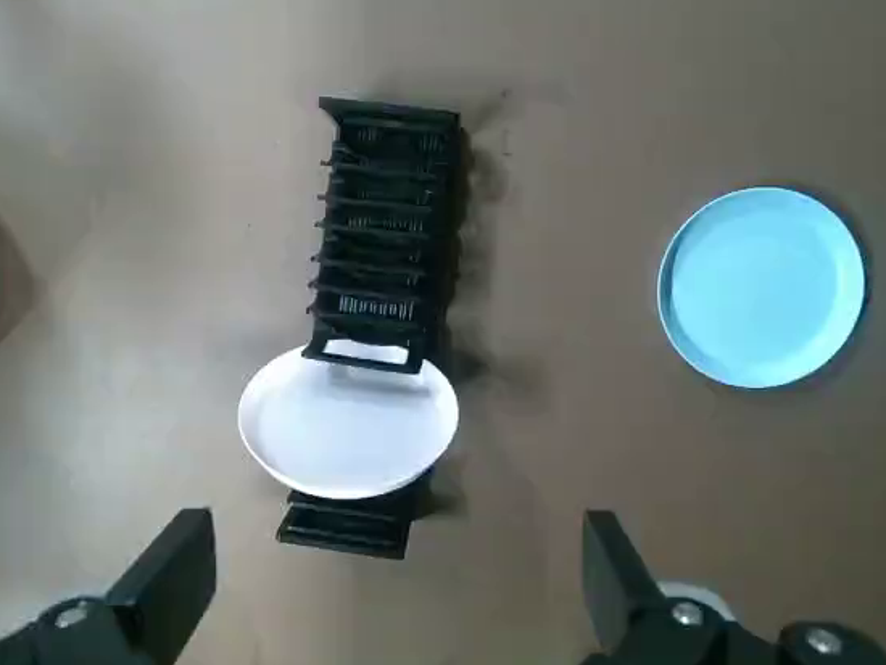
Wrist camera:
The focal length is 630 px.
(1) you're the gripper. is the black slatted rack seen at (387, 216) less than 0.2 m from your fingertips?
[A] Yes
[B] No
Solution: B
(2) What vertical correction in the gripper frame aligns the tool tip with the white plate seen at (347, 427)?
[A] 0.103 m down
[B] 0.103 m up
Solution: A
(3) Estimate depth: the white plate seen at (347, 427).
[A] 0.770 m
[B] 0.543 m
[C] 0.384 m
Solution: B
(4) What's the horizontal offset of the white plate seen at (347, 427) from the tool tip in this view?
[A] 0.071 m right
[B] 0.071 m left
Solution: B
